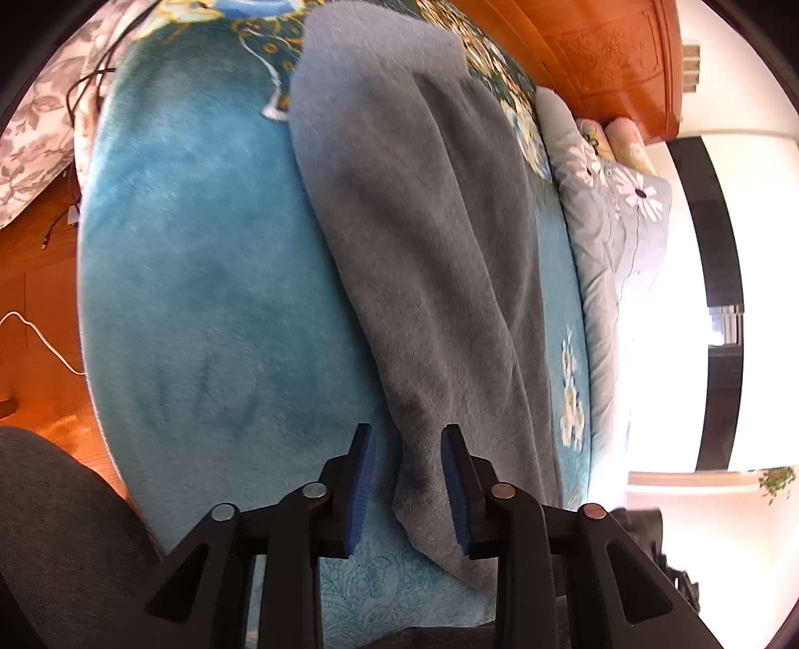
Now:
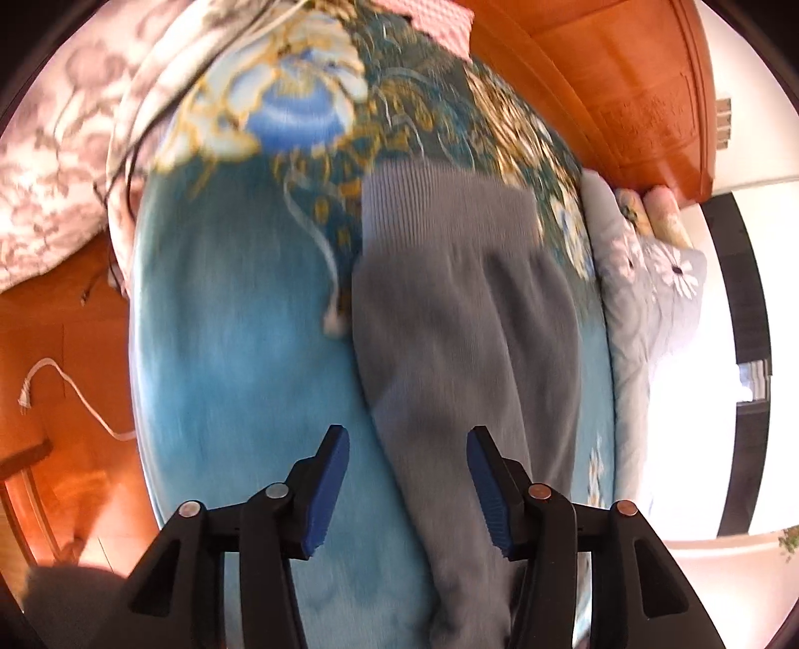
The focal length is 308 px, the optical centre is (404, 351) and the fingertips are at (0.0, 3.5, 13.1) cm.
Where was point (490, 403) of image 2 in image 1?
[428, 175]
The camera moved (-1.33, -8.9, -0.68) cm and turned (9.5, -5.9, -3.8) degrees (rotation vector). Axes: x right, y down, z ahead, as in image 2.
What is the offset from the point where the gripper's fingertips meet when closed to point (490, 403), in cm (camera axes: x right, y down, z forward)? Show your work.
In image 1: (428, 175)
Lens distortion: too large to triangulate
Estimated depth ≈ 15.1 cm
Right of the camera ≈ 4.4 cm
Down from the camera ≈ 2.6 cm
From the fingertips = (right, down, depth) - fingertips = (4.4, 2.6, 15.1) - (0.0, 3.5, 13.1) = (4.4, -0.9, 2.0) cm
Between the fingers? no
